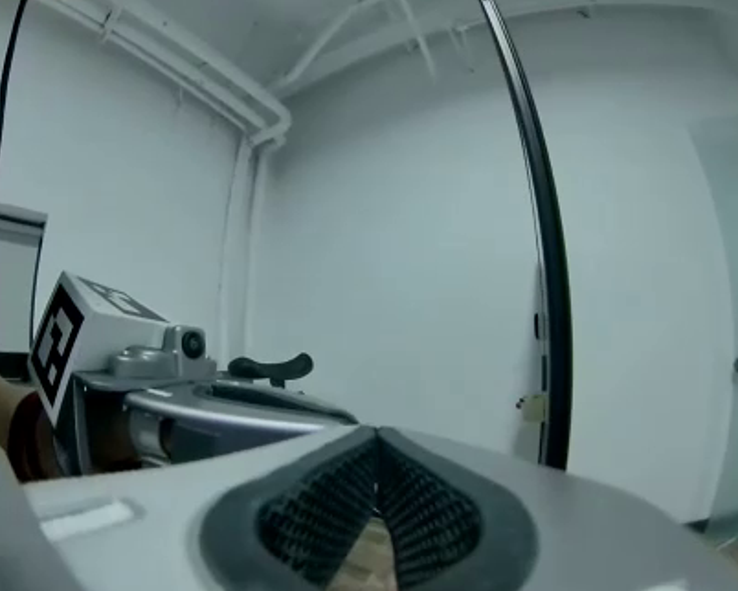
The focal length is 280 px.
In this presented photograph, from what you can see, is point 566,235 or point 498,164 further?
point 498,164

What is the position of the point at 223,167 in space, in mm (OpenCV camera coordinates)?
(-1085, -941, 1820)

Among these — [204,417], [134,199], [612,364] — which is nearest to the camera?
[204,417]

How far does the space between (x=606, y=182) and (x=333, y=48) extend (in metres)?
2.099

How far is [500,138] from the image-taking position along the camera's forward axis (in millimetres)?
1470

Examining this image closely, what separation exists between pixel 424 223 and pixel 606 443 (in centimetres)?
160.0

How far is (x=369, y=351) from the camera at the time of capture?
173.6cm

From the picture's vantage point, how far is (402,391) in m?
1.619

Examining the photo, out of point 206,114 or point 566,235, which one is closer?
point 566,235

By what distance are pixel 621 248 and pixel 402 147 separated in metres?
1.466

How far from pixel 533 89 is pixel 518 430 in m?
2.073

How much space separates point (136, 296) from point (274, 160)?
1633mm

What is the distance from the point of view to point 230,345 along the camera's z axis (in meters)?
1.802

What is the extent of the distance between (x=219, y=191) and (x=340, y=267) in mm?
1045

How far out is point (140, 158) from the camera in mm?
1295

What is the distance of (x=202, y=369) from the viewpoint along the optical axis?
0.156 metres

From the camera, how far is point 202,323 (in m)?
1.683

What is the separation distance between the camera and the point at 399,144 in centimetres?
177.1

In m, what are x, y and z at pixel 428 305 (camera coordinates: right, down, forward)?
(0.348, 0.060, 1.597)

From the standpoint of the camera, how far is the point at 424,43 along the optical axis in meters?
1.351

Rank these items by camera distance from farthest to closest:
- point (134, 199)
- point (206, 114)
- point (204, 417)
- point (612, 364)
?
point (206, 114), point (134, 199), point (612, 364), point (204, 417)

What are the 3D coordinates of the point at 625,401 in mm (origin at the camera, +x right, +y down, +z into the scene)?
(1275, 535, 1037)
